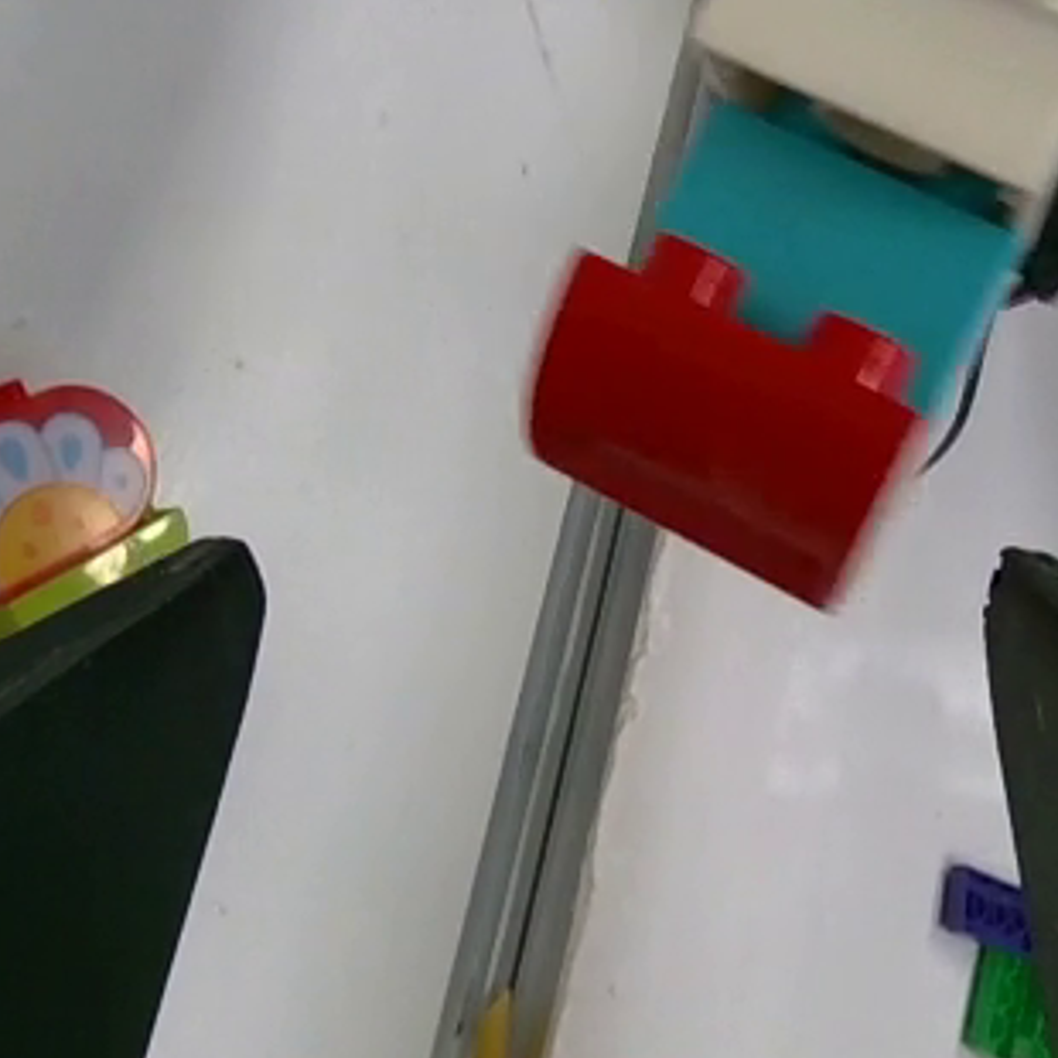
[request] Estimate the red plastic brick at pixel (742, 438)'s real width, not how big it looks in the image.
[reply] ~19 millimeters.
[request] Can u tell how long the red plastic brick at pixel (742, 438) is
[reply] ~31 millimeters.
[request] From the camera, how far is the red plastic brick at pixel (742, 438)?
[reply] ~110 millimeters.
